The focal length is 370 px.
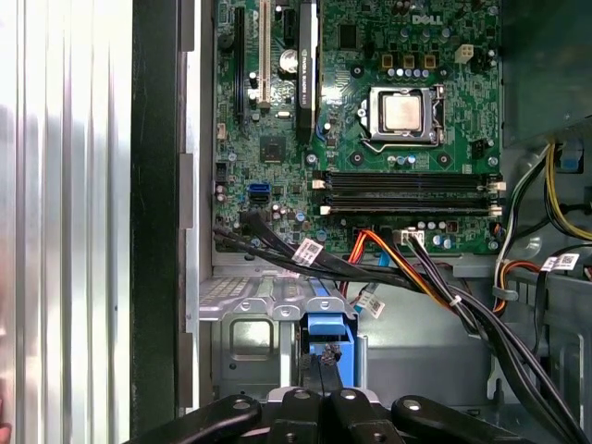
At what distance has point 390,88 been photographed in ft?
1.016

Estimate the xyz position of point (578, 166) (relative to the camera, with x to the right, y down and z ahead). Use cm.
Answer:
(25.6, -5.5, 32.8)

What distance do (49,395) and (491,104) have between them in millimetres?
465

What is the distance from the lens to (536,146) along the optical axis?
31.4cm

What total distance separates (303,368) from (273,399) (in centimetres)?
3.7

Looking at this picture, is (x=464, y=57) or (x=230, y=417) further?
(x=464, y=57)

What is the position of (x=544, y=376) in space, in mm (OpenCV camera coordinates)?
(155, 93, 225)

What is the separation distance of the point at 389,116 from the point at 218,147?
5.77 inches

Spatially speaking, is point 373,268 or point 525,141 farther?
point 525,141

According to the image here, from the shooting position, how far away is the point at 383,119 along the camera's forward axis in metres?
0.308

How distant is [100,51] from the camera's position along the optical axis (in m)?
0.322

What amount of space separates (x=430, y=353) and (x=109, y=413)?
0.956ft

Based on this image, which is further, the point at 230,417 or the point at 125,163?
the point at 125,163

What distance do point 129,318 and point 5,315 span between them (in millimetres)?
257

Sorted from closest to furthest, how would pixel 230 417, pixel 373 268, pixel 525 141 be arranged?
pixel 230 417, pixel 373 268, pixel 525 141

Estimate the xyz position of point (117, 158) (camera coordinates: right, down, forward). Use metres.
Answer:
(-0.159, -0.060, 0.322)

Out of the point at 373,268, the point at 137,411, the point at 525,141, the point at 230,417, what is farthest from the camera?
the point at 525,141

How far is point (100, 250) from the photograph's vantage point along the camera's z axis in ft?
1.056

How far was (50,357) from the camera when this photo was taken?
32.0cm

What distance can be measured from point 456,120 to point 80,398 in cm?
41.0

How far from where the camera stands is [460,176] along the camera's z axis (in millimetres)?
308

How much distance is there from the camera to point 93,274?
321 mm

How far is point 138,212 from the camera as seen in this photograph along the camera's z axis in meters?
0.149
